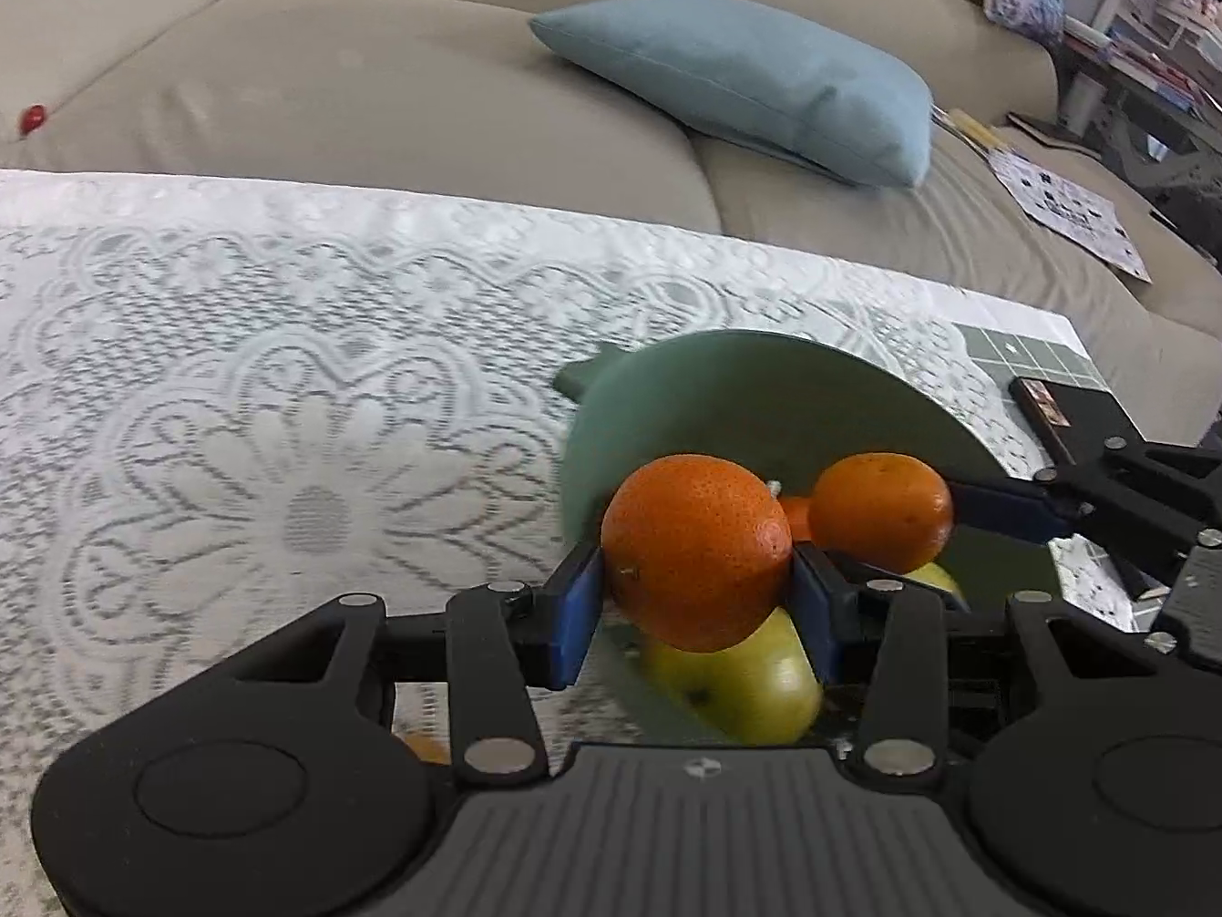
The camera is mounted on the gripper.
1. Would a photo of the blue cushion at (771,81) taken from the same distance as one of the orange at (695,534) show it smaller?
No.
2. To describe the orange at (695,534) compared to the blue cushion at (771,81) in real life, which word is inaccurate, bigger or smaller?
Bigger.
